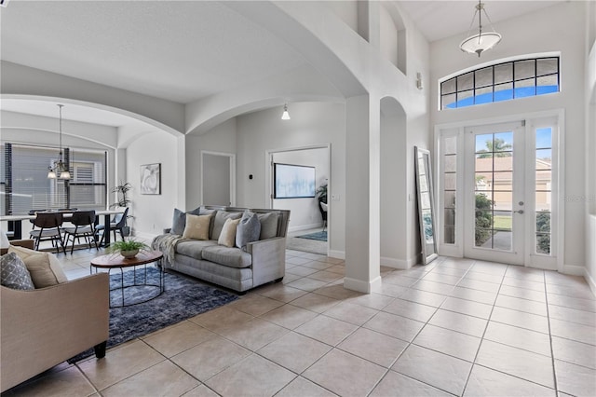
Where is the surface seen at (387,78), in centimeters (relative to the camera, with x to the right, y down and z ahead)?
(120, -160, 404)

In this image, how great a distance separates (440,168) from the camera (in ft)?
18.2

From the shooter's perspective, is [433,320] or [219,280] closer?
[433,320]

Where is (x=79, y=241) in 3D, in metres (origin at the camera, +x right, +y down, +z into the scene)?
(-5.11, 1.01, 7.09)

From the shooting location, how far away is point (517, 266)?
4781 millimetres

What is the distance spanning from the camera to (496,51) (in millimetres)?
4891

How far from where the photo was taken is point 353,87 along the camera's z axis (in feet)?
11.5

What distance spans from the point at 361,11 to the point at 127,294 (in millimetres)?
4374

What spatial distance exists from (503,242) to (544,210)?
2.51 feet

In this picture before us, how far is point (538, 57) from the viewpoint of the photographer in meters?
4.67

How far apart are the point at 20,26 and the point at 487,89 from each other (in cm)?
645

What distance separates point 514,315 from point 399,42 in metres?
3.92

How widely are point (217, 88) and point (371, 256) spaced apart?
3891mm

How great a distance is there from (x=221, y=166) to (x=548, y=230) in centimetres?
694

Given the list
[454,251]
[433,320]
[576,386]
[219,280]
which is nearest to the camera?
[576,386]

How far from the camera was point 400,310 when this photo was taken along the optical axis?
3.10 metres

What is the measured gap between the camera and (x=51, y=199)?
7.57 m

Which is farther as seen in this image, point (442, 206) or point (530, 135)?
point (442, 206)

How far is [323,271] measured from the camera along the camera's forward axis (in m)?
4.62

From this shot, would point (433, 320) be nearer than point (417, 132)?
Yes

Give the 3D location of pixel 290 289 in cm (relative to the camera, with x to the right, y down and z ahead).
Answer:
(-10, 113, 378)

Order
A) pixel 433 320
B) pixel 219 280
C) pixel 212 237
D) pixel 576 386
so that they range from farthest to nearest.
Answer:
pixel 212 237 > pixel 219 280 > pixel 433 320 > pixel 576 386

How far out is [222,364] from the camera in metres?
2.17
